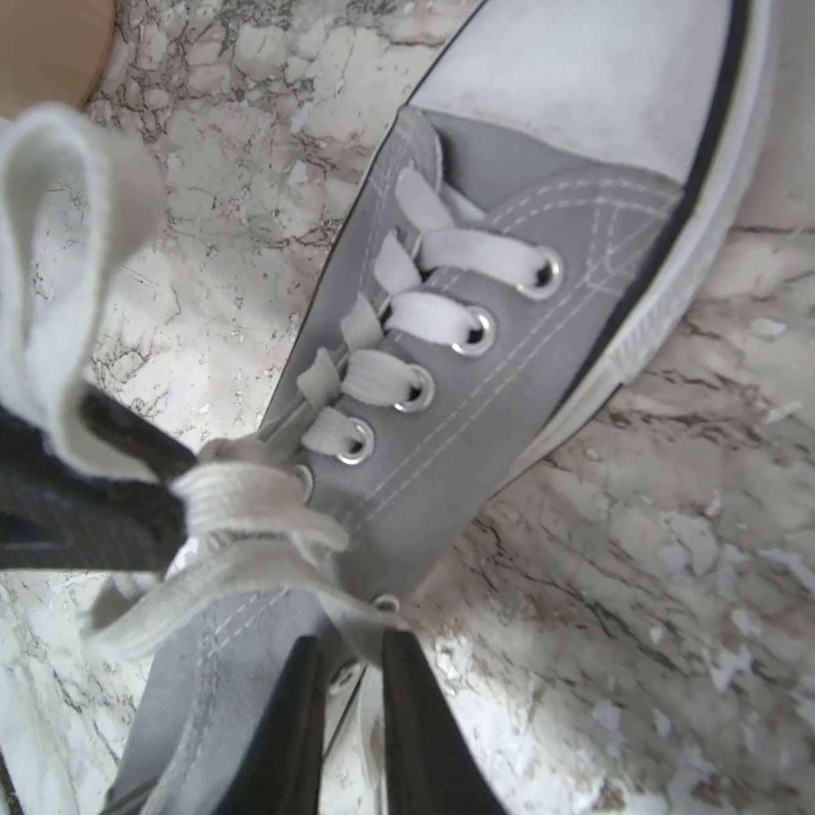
Please say if the shoe is on the left or right of the tool. Reply in plain English.

I'd say right.

Lining up with the sole @ (x=722, y=174) — what's the left/right and up/down move for the gripper? Reply in plain English.

Correction is 72mm right and 86mm up.

fingertips to the shoe, forward component along the approach axis only? Reply in plain English.

I'd say 37mm.

